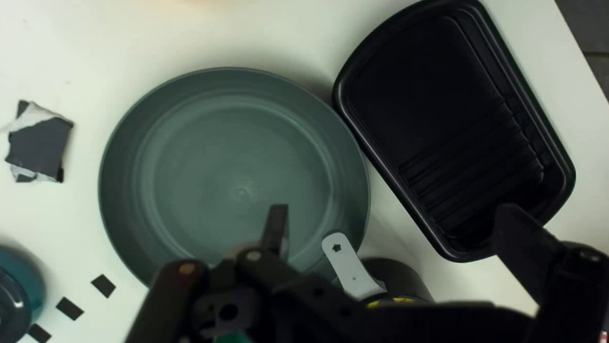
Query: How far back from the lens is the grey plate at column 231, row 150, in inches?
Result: I'd estimate 14.8 inches.
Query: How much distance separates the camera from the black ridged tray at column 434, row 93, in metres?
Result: 0.361 metres.
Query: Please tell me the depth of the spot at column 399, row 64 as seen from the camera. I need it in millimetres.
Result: Its depth is about 352 millimetres.
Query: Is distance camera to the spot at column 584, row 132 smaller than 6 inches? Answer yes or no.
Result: No.
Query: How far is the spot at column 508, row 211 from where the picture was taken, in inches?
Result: It's roughly 5.7 inches from the lens.
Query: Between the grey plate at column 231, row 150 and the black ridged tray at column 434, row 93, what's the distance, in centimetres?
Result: Estimated: 20.4 centimetres.
